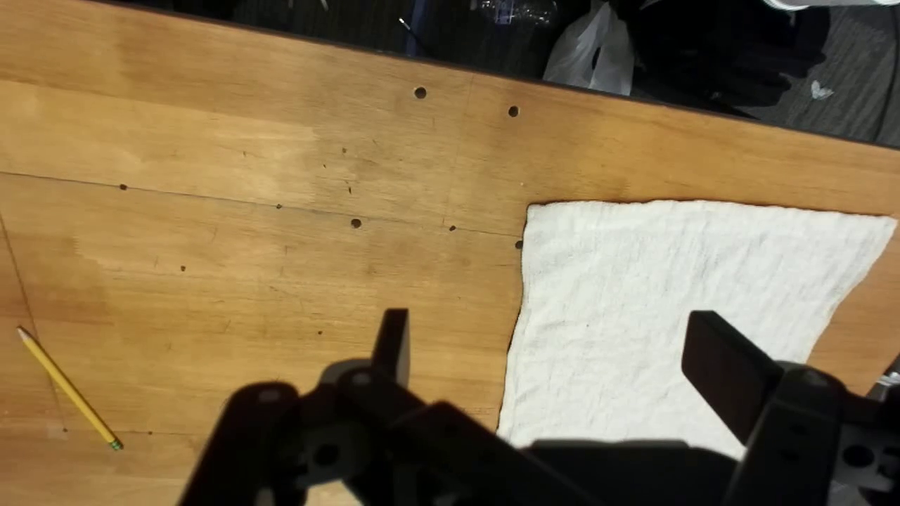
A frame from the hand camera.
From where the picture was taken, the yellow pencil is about 54.7 centimetres away.
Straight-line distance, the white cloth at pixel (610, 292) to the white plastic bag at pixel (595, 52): 75.9 centimetres.
